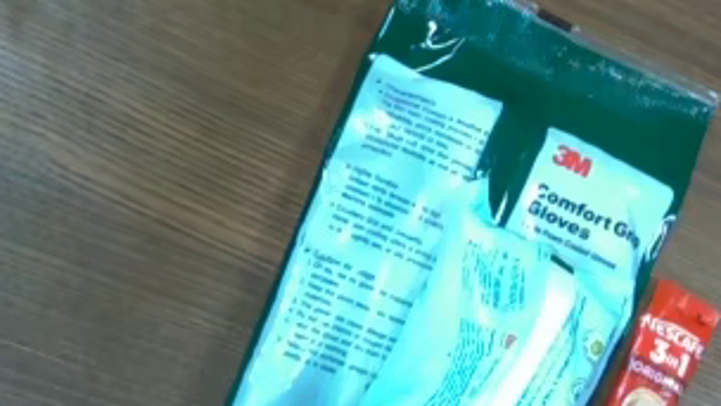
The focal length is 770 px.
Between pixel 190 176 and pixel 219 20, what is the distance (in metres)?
0.060

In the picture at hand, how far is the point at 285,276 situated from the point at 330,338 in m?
0.027

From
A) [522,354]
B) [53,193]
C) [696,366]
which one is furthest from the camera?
[696,366]

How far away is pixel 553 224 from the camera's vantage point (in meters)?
0.291

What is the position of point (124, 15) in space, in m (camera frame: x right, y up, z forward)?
(-0.088, 0.070, 0.286)

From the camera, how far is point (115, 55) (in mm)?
285

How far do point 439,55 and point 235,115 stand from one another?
80mm

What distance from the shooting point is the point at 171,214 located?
0.937 feet

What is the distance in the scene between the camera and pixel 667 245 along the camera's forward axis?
314mm

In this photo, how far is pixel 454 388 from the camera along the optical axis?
25.0 cm

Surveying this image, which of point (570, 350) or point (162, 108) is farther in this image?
point (162, 108)

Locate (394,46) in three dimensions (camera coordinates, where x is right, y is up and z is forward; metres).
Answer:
(0.013, 0.059, 0.288)

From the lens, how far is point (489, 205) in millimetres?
286

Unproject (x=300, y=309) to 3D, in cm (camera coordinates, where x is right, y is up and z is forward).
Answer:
(-2.1, -3.7, 27.4)

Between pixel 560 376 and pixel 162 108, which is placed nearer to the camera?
pixel 560 376

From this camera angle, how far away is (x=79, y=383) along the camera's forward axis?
0.912 feet

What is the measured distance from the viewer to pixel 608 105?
29.7cm

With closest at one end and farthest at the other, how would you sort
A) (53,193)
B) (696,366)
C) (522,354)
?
(522,354), (53,193), (696,366)

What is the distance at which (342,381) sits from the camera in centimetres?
27.4

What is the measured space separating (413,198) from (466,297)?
0.150 ft

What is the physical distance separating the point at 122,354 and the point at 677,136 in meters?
0.227

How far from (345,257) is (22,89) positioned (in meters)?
0.131

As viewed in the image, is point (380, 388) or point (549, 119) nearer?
point (380, 388)
